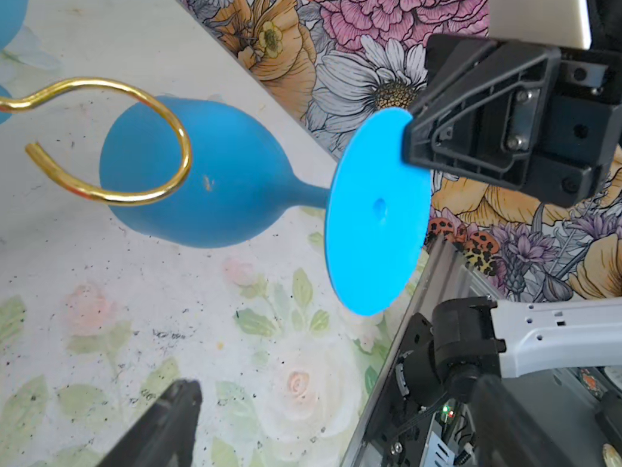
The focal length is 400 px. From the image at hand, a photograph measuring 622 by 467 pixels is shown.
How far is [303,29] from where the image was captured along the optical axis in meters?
0.725

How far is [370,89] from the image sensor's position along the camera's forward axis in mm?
716

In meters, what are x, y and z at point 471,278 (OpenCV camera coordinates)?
(0.302, 0.074, 0.755)

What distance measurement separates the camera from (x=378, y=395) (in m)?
0.519

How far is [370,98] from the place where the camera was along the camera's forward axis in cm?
72.6

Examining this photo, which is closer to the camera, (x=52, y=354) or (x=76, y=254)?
(x=52, y=354)

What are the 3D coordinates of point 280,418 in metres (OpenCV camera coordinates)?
(-0.029, 0.172, 0.444)

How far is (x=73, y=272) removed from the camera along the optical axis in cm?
41.3

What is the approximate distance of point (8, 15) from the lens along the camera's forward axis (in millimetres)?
358

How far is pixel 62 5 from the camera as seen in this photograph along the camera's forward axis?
0.585 meters

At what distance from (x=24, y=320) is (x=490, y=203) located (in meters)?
0.670

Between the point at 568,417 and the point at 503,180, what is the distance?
0.666m

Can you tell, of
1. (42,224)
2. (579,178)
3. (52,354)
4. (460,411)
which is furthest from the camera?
(460,411)

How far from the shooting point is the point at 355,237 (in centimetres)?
14.6

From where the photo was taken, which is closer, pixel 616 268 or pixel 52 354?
pixel 52 354

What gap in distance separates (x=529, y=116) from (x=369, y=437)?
0.399 m

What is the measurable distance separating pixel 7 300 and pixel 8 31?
22.9 centimetres

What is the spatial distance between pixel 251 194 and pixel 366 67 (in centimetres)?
59.9

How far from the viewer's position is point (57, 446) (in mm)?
347

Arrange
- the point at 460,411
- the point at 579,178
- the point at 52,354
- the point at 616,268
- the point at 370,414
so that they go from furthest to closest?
the point at 616,268 → the point at 460,411 → the point at 370,414 → the point at 52,354 → the point at 579,178

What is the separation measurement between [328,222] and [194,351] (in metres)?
0.343

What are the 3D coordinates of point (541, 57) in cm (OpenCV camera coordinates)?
(10.3, -7.3, 16.4)

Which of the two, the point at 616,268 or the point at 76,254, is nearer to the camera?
the point at 76,254
